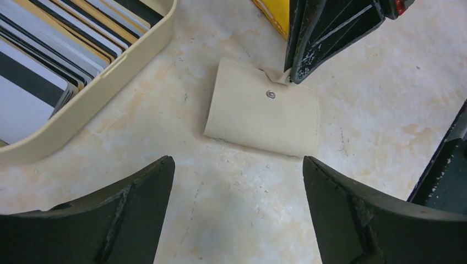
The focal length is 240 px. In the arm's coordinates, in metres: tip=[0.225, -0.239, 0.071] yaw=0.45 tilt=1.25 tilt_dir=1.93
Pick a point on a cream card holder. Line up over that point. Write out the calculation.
Cream card holder: at (263, 117)
Spot straight below the gripper: (218, 178)
Gap right in the image ~ 0.034 m
Gap up in the image ~ 0.052 m
Image right, in the arm's axes = (cos(yaw), sin(yaw)) = (cos(0.45), sin(0.45)) = (0.900, 0.435)
Image up, in the arm's axes = (-sin(yaw), cos(yaw)) = (-0.435, 0.900)
Move = gap right * image right + gap up * image up = 0.034 * (0.900, 0.435) + 0.052 * (-0.435, 0.900) = (0.008, 0.062) m
Goal = tip + move = (0.225, -0.239) + (0.008, 0.062) = (0.233, -0.177) m
Length of the move = sqrt(0.008**2 + 0.062**2) = 0.063 m
Lined up already (within 0.02 m)? 0.063 >= 0.02, so no
